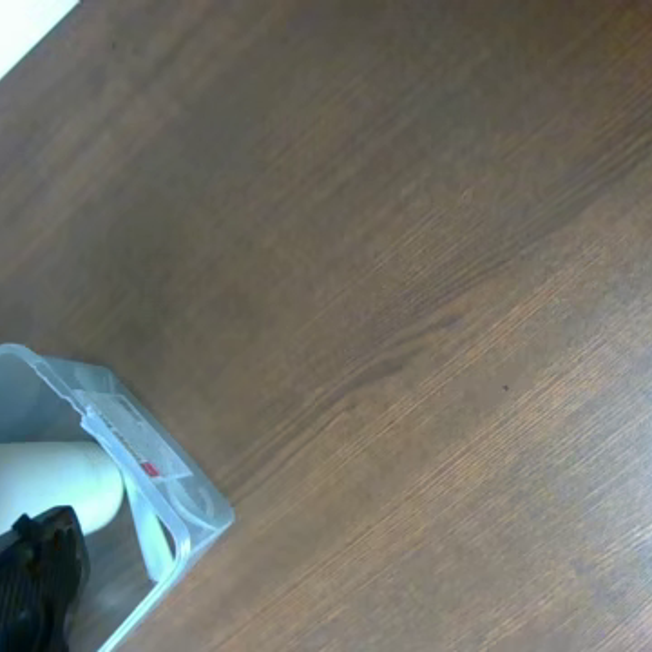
**For alignment with the container near (33, 397), would you move the gripper left or right?
Options: left | right**
left

